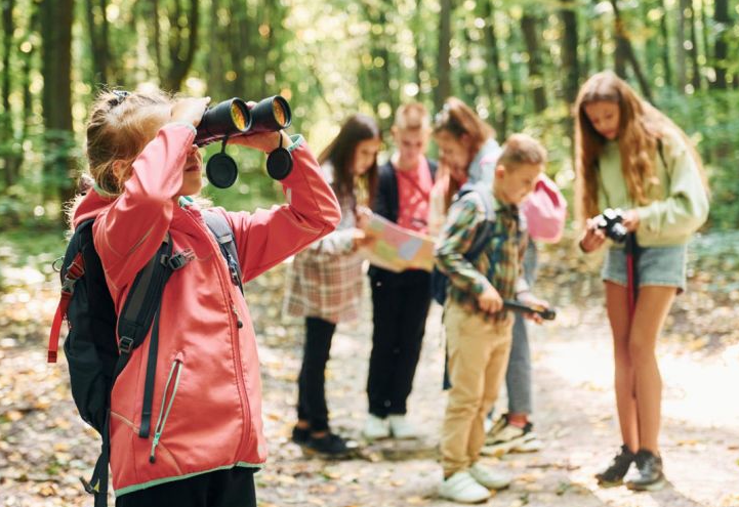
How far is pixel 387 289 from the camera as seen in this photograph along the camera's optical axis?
218 inches

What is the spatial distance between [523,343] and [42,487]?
301 cm

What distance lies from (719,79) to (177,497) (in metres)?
15.5

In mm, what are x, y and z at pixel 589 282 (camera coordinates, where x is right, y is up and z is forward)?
(2837, -370, 10581)

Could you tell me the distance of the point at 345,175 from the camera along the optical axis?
17.0 ft

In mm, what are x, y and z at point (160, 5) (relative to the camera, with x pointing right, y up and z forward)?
(-5426, 6435, 21226)

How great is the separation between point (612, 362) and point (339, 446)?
3.06 metres

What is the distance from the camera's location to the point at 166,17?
23.1 meters

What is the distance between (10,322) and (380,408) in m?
4.49

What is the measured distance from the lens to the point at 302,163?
2459mm

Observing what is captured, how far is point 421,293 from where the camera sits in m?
5.55

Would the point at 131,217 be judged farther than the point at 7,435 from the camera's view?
No

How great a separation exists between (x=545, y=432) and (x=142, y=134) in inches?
159

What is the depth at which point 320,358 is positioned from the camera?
5254 millimetres

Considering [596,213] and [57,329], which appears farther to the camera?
[596,213]

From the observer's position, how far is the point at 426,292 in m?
5.55

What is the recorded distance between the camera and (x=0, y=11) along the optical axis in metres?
20.2

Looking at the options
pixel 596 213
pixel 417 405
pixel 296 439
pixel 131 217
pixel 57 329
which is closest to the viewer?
pixel 131 217

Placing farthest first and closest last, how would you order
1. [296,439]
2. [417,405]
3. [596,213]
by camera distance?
1. [417,405]
2. [296,439]
3. [596,213]

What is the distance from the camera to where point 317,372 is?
525cm

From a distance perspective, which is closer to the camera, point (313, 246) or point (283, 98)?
point (283, 98)

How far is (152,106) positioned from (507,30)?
80.6 feet

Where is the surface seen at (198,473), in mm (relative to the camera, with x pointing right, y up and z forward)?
(-448, -577, 2129)
